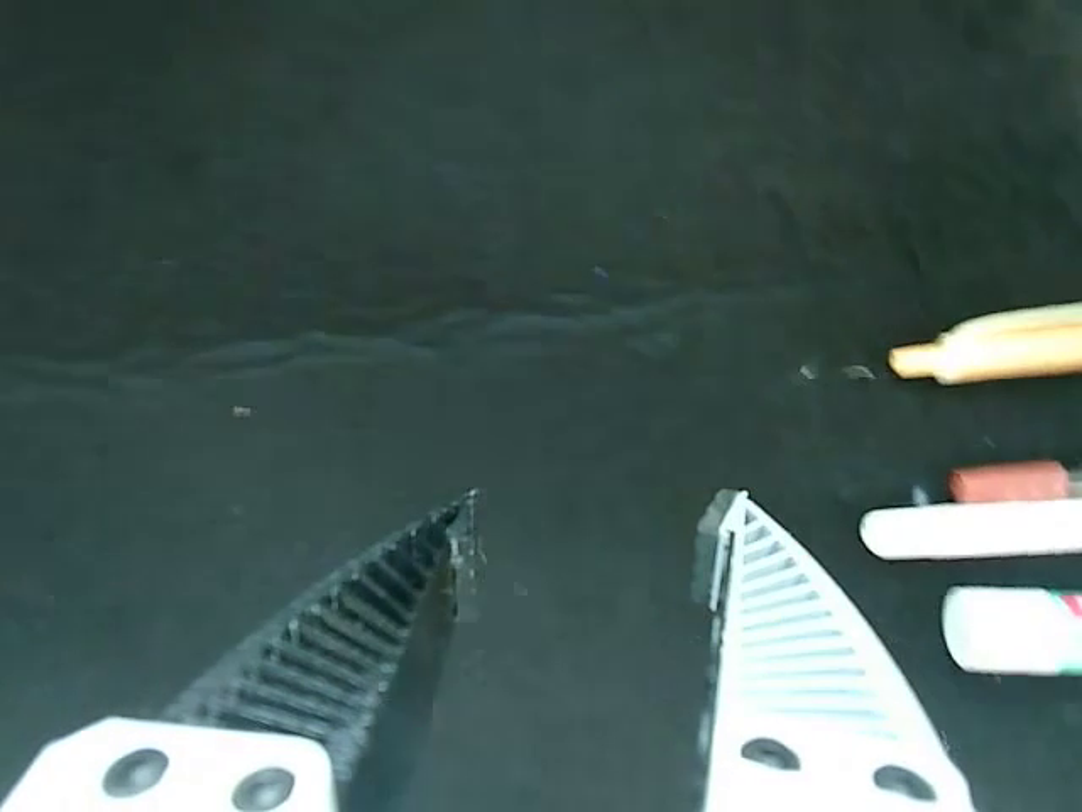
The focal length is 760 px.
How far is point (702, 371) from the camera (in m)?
0.220
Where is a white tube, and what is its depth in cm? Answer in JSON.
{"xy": [956, 528], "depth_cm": 21.0}
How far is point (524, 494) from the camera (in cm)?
22.7
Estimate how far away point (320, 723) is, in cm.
8.4
